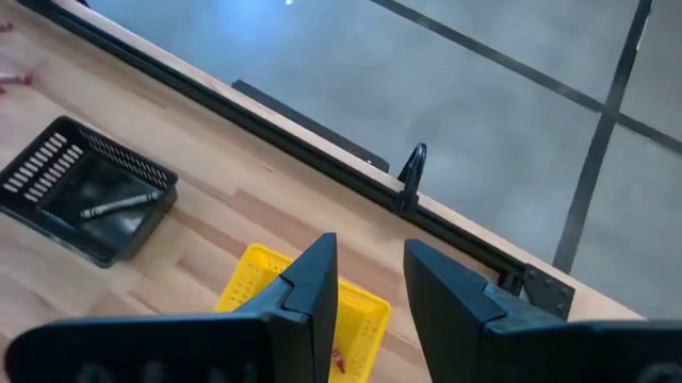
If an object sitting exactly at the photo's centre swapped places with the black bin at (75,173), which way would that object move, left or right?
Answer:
left
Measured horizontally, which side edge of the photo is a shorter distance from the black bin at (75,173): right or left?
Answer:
left
